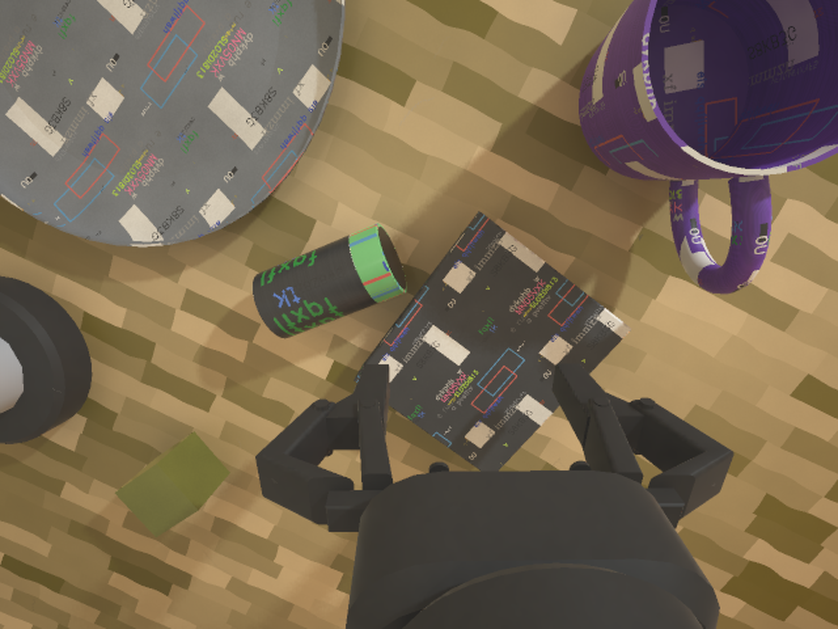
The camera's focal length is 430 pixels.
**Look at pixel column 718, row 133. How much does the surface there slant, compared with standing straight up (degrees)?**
90

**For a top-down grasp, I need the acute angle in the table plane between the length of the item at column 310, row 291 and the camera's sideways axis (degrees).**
22

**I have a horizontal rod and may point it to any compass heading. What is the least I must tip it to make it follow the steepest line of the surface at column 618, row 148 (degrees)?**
88

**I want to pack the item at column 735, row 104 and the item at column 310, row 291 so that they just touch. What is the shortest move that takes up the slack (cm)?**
9.5

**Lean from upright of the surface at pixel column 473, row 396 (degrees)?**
90

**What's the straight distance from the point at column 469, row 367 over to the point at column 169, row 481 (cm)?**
15.9

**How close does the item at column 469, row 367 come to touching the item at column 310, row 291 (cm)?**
0.5

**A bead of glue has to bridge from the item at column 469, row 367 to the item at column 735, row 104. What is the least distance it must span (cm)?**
3.0

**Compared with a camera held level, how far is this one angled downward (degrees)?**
75

